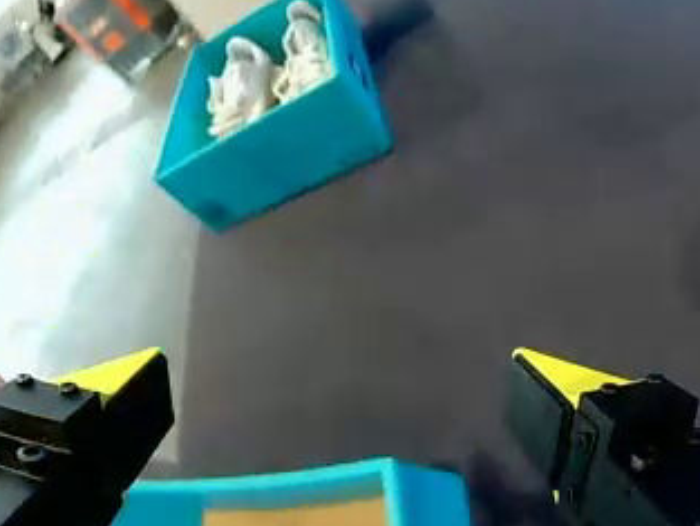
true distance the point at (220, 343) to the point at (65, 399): 53 centimeters
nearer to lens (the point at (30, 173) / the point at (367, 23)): the point at (367, 23)
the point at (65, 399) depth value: 7 centimeters
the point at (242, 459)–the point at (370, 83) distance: 53 centimeters
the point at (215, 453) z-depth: 50 centimeters
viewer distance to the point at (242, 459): 48 centimeters
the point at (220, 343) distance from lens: 59 centimeters
